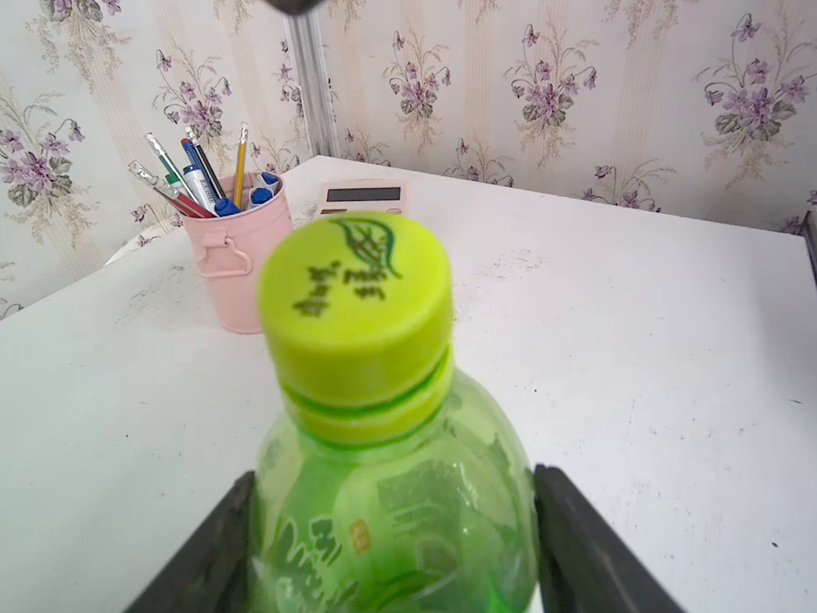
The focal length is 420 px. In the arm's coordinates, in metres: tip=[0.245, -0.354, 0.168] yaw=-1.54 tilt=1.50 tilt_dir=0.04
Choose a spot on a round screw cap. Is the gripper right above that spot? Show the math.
Round screw cap: at (354, 298)
Going straight down, the gripper lands at: (404, 489)
Gap right in the image ~ -0.004 m
Gap up in the image ~ -0.005 m (as if seen from straight overhead; perspective puts the point's pixel above the landing spot)
Image right, in the arm's axes = (cos(yaw), sin(yaw)) = (cos(-1.54), sin(-1.54)) = (0.031, -1.000)
Image up, in the arm's axes = (-sin(yaw), cos(yaw)) = (1.000, 0.031)
Move = gap right * image right + gap up * image up = -0.004 * (0.031, -1.000) + (-0.005) * (1.000, 0.031) = (-0.005, 0.004) m
Target = tip + move = (0.245, -0.354) + (-0.005, 0.004) = (0.240, -0.350) m
Distance to move = sqrt((-0.005)**2 + 0.004**2) = 0.006 m
Lined up (within 0.02 m)? 0.006 < 0.02, so yes
